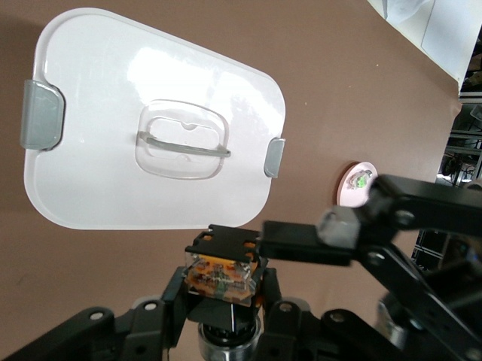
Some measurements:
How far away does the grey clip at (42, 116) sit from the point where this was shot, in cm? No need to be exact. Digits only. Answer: 28
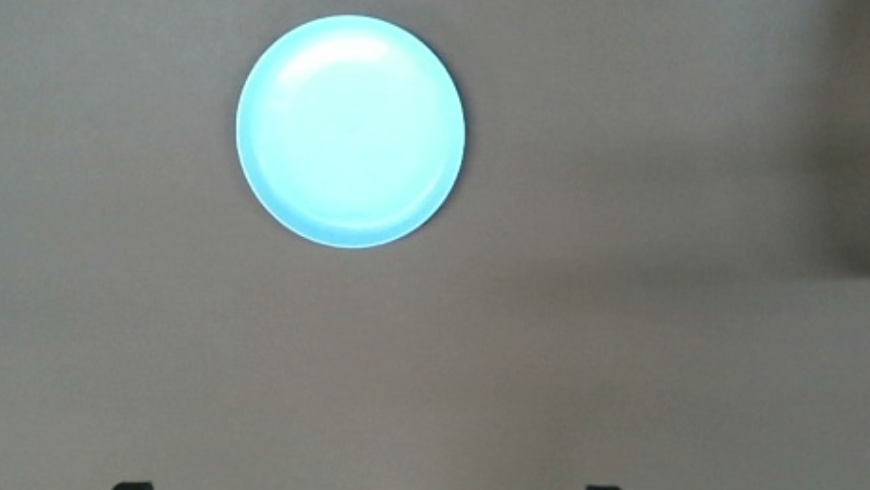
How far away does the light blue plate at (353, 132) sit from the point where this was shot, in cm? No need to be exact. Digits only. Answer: 59
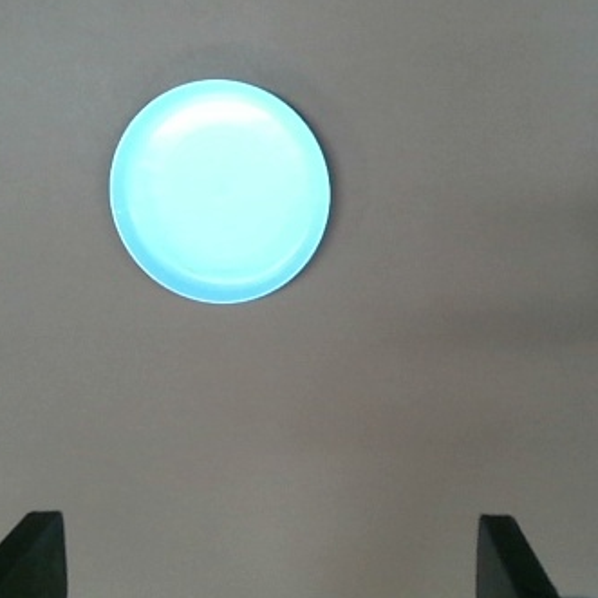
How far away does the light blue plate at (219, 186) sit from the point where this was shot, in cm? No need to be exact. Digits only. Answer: 59
